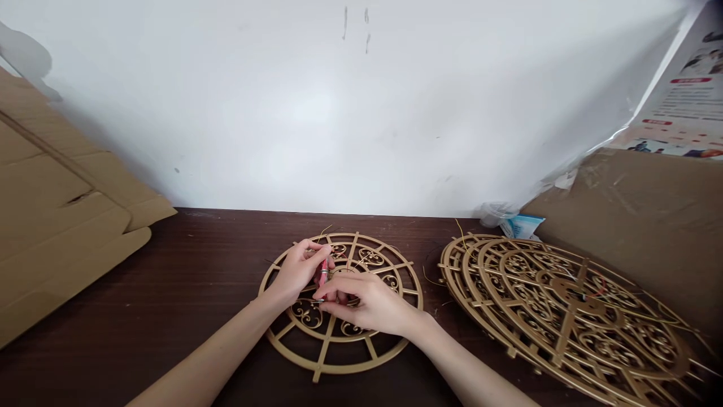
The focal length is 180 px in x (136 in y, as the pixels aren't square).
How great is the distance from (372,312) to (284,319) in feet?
0.437

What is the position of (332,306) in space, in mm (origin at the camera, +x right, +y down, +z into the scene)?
(-28, 169, 226)

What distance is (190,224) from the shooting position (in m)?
0.407

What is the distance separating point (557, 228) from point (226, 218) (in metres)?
0.809

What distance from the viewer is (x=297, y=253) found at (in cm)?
27.7

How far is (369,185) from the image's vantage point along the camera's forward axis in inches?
16.20

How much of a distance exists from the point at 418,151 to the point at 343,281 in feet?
1.054

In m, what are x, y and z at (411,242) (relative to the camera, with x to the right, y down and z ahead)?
(0.133, 0.116, 0.419)

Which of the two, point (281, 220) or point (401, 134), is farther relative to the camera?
point (281, 220)

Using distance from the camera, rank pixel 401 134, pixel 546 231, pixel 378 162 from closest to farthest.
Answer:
pixel 401 134 < pixel 378 162 < pixel 546 231

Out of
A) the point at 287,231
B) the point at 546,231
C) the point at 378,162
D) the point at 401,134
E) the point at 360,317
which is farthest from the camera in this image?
the point at 546,231

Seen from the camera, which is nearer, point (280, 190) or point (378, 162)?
point (378, 162)

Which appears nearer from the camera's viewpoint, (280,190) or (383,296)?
(383,296)

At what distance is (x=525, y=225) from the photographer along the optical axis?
17.91 inches

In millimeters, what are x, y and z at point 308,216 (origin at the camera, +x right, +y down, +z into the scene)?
(-122, 41, 470)

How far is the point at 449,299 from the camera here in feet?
1.010

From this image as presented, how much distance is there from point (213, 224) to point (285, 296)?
31.7 centimetres

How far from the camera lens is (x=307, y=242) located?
310mm

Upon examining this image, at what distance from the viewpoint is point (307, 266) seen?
254mm

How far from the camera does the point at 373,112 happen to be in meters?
0.311

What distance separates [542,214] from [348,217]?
0.506 metres

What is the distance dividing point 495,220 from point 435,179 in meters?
0.254

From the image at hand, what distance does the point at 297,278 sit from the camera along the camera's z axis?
23.8 centimetres
